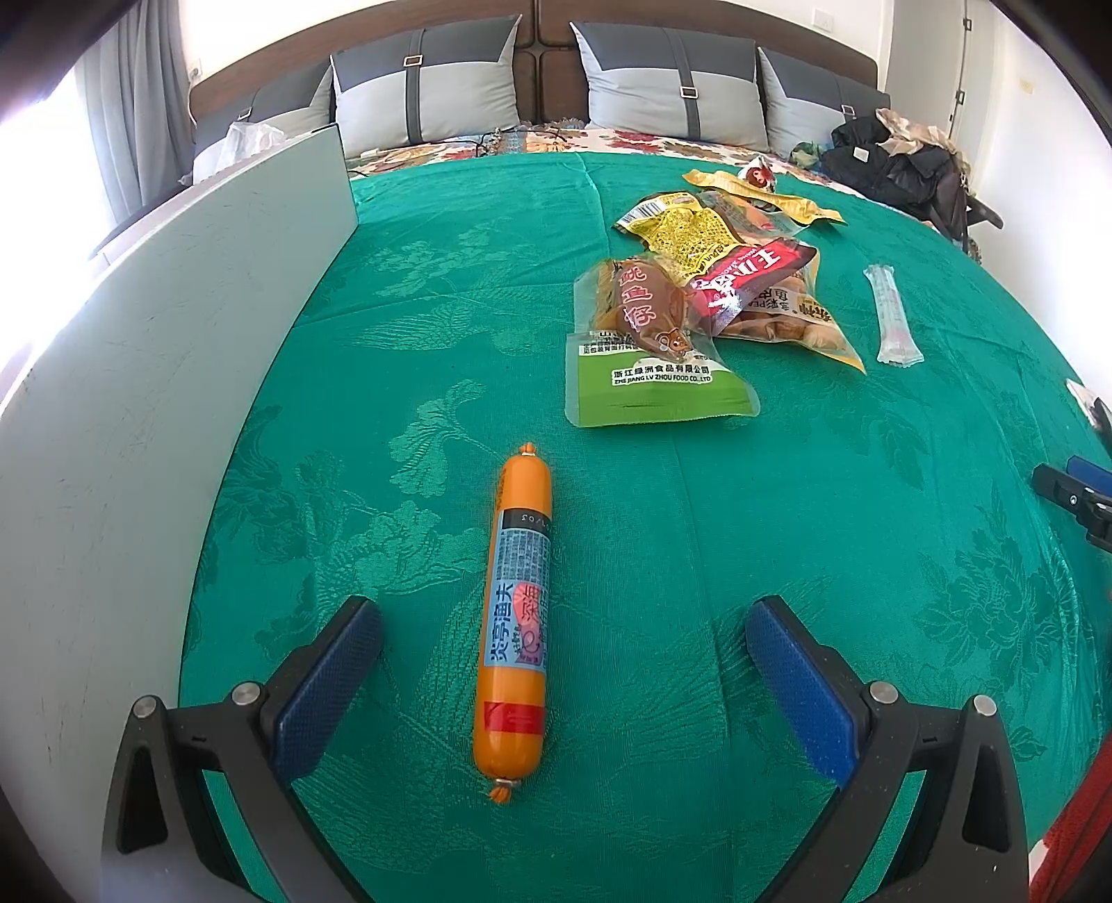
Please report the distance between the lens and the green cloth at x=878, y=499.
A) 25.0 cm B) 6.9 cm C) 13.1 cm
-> C
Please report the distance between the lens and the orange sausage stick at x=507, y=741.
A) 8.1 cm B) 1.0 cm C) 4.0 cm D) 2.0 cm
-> A
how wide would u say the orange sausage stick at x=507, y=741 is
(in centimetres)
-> 1.5 cm.
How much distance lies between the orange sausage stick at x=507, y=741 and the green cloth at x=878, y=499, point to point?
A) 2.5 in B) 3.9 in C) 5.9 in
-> C
